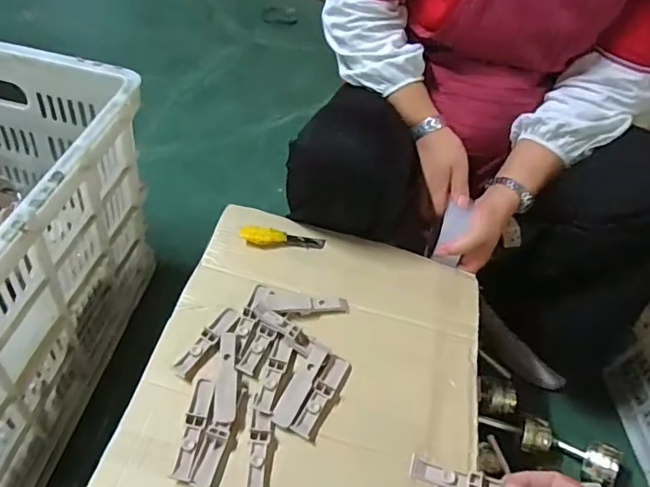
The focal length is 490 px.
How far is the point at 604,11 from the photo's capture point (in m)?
0.619

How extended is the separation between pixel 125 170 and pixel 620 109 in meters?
0.667

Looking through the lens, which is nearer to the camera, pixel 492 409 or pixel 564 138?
pixel 564 138

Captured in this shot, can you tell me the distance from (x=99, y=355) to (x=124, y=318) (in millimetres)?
80

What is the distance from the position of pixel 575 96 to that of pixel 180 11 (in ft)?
4.470

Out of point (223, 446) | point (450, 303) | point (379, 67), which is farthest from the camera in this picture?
point (379, 67)

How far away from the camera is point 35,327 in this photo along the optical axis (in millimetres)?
556

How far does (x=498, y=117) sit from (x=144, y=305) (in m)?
0.653

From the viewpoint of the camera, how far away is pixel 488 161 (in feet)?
2.458

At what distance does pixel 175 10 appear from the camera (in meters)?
1.612

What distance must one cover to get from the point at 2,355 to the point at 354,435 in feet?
1.232

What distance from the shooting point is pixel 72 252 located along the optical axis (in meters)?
0.607

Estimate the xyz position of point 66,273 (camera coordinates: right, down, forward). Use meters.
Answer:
(-0.335, 0.039, 0.615)

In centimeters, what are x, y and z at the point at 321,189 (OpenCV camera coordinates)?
(-0.6, -7.5, 67.8)

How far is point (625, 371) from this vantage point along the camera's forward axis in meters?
0.870

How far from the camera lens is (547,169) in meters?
0.680

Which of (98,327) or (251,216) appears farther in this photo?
(98,327)

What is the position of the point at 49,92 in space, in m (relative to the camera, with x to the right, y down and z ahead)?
(-0.407, -0.223, 0.695)

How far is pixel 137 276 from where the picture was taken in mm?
856

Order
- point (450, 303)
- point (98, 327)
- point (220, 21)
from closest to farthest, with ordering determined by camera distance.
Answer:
point (450, 303) → point (98, 327) → point (220, 21)

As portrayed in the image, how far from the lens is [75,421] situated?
710mm

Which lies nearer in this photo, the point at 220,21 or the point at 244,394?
the point at 244,394

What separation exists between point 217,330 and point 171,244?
0.502 metres
